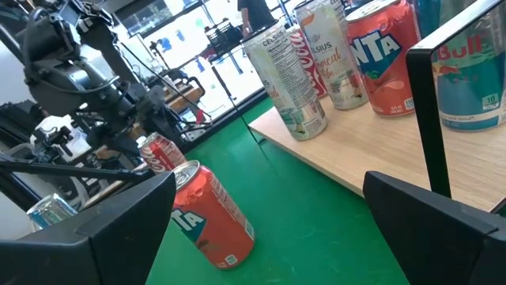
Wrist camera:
If the photo were rotated 90 degrees clockwise, which would be further left: the white can at <267, 46> or the red can at <208, 217>?
the red can
Cropping slivers off the image's lower edge, which object is lost sooner, the red can at <208, 217> or the white can at <267, 46>?
the red can
